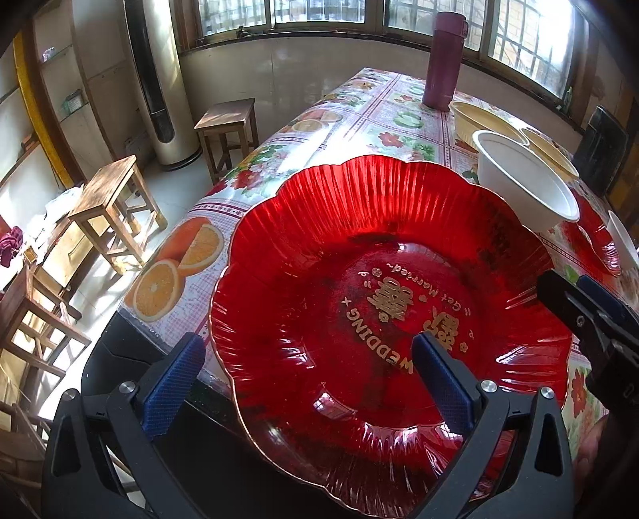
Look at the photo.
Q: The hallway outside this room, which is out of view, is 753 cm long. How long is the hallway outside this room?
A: The hallway is 753 cm long.
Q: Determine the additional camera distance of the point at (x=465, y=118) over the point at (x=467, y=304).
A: 102 mm.
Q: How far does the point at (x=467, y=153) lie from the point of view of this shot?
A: 265 mm.
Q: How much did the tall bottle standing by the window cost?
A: I can't tell what the bottle cost from this photo.
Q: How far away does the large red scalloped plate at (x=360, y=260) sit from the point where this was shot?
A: 161 mm.
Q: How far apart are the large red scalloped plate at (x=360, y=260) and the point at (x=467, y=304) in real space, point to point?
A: 82 mm.
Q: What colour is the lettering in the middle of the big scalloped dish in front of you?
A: The lettering is gold.
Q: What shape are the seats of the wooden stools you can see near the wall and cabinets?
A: The stool seats are rectangular.
